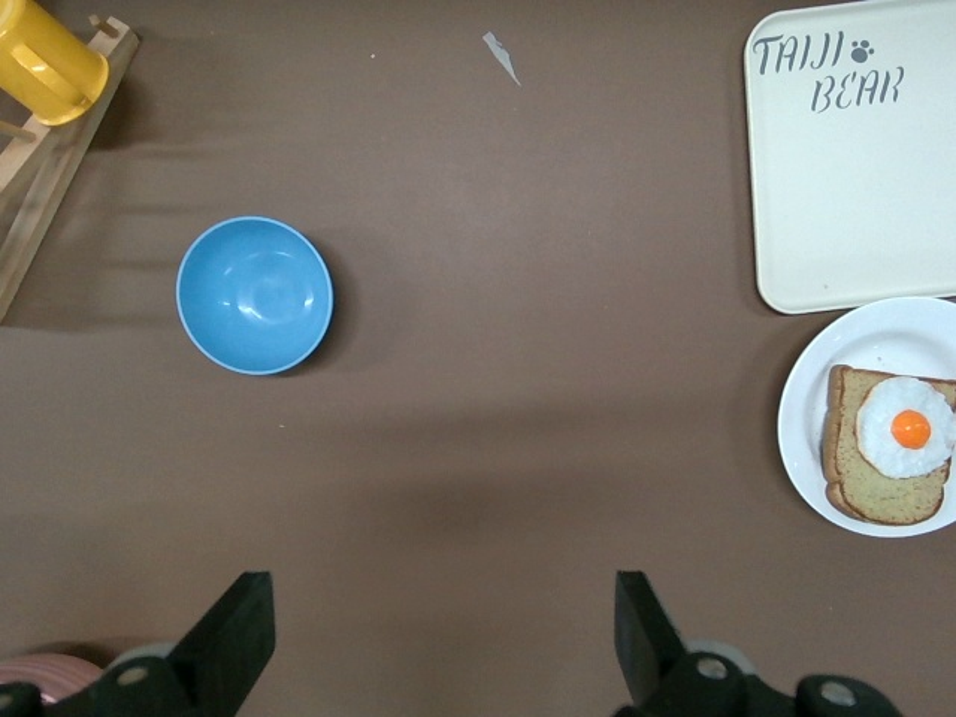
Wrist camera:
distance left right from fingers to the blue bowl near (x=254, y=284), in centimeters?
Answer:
Just about 19.9 centimeters left.
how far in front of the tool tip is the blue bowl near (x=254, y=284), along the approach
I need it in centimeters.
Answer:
37.3 centimeters more.
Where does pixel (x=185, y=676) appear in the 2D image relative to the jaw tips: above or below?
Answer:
Pixel (x=185, y=676) appears below the jaw tips in the 2D image.
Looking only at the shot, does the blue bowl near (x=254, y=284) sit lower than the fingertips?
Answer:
No.
